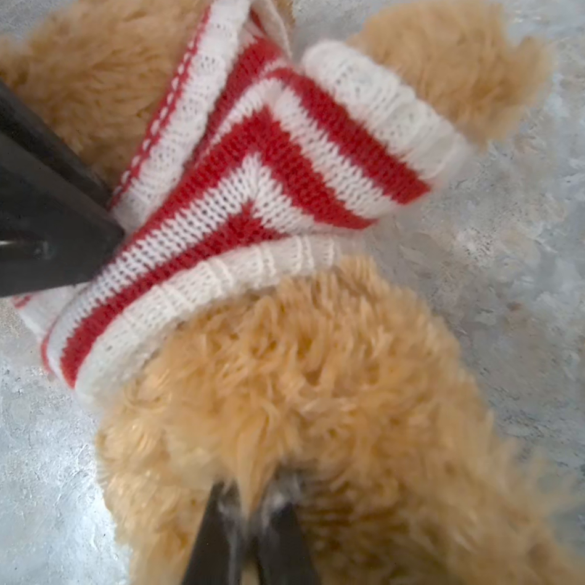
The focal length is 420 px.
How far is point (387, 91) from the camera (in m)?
0.088
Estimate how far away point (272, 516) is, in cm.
7.5
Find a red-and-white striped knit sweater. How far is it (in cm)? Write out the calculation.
Location: (279, 155)
Edge pixels: (104, 404), (353, 49)
Size in pixels = sqrt((353 - 104)**2 + (404 - 49)**2) = 434 px
Physical size ~ 9.6 cm
Depth = focal length * physical size / size in pixels = 420 * 9.6 / 434 = 9.3 cm
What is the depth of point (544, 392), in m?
0.168
